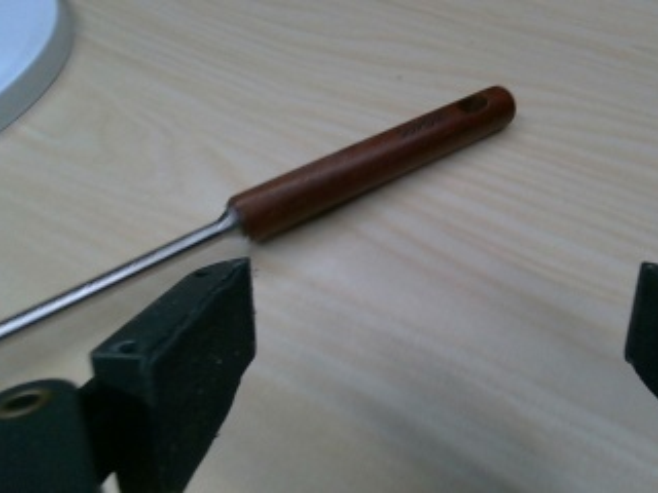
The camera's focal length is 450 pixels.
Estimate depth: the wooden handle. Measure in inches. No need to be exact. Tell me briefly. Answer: That's 6 inches.
